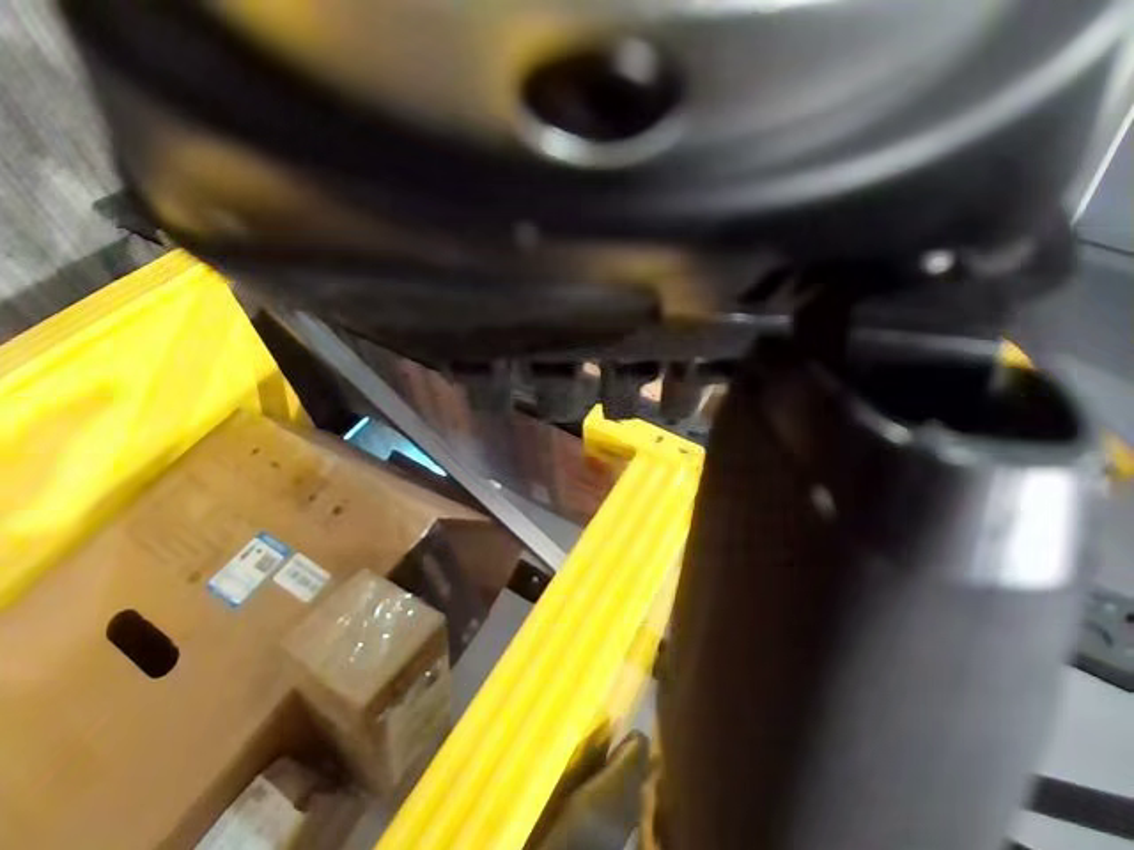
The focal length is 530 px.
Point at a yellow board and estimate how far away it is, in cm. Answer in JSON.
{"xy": [128, 376], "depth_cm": 44.3}
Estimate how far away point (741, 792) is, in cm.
6.1
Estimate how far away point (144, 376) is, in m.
0.45
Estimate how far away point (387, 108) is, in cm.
4.1
